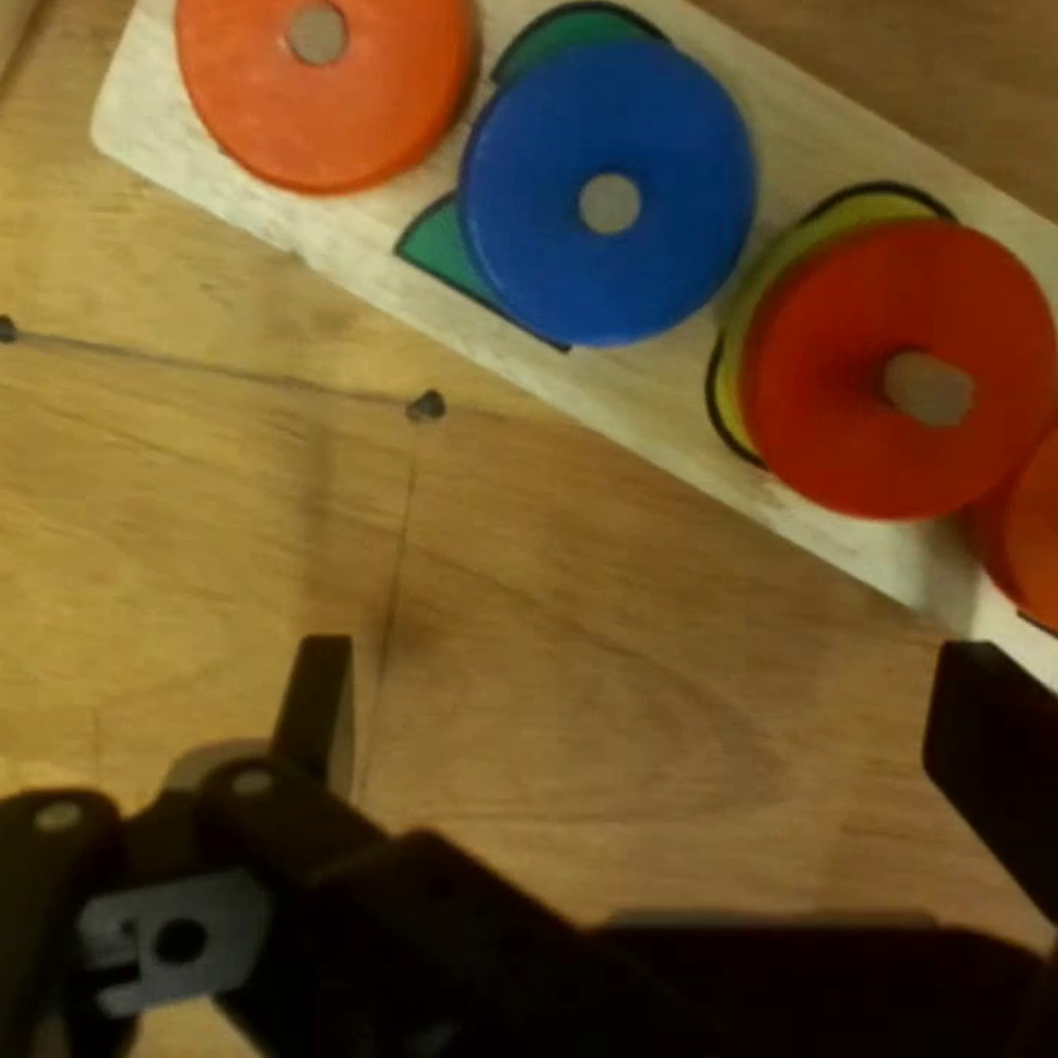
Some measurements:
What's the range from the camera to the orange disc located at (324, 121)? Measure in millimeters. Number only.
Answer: 141
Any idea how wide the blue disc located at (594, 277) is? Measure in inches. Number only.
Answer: 1.5
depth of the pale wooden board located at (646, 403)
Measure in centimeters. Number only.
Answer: 16.0
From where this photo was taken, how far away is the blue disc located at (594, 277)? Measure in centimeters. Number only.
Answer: 14.1
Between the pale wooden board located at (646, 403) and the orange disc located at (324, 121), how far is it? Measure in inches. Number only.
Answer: 2.4
